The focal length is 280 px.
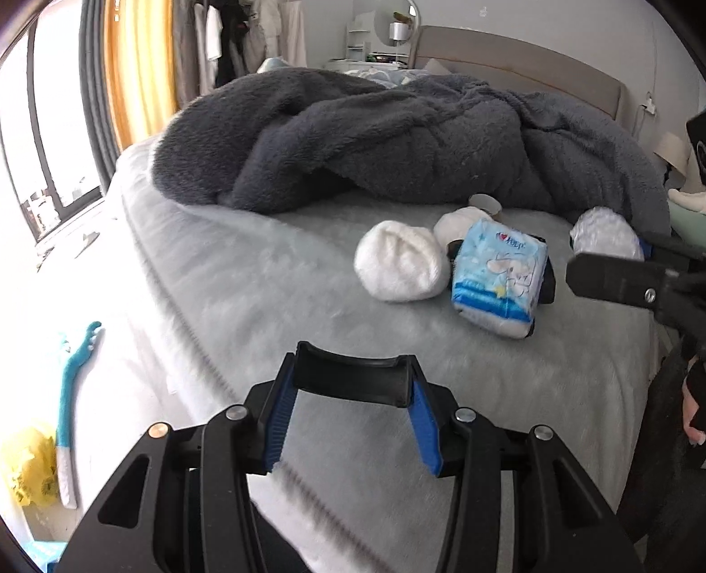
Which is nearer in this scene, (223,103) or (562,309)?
(562,309)

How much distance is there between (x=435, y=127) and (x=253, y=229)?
0.24 metres

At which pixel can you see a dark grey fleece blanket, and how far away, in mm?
[397, 136], 249 mm

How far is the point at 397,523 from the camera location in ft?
0.31

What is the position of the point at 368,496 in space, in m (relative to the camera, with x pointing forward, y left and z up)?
(0.104, -0.008, -0.100)

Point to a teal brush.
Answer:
[66, 402]

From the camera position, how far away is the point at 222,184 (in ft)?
0.83

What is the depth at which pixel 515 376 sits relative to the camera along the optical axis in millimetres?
144

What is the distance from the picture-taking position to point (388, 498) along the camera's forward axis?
102 mm

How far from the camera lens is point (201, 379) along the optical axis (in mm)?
153

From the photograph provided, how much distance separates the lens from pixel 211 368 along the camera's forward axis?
15.6 centimetres

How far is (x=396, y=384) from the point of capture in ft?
0.36

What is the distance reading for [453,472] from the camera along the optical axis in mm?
63

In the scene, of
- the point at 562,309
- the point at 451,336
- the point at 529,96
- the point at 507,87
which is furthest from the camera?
the point at 507,87

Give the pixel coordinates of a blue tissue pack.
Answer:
[498,280]

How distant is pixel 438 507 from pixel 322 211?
282 millimetres

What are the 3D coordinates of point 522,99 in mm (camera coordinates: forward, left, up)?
(347, -308, 342)

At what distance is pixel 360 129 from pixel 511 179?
0.720 feet

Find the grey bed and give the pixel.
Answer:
[261,280]

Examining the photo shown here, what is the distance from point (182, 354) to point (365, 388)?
137 mm

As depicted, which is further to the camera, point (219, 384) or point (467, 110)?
point (467, 110)

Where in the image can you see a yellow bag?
(29, 470)
